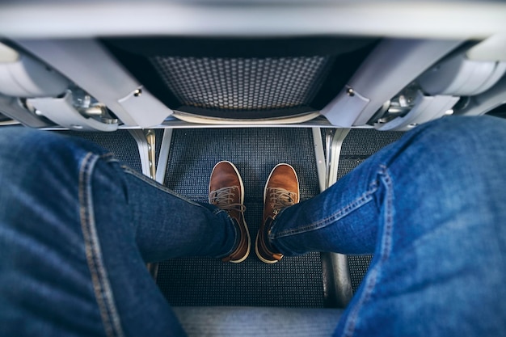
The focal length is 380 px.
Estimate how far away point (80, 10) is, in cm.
42.5
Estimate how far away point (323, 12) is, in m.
0.432
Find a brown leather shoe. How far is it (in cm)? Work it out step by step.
Position in the image: (230, 204)
Edge pixels: (221, 162), (243, 260)
Size in the image = sqrt((243 - 221)**2 + (260 - 162)**2) = 100 px
Actual size ~ 28.5 cm
Depth = focal length * actual size / size in the image = 380 * 28.5 / 100 = 108.3 cm
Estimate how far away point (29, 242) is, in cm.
49.3
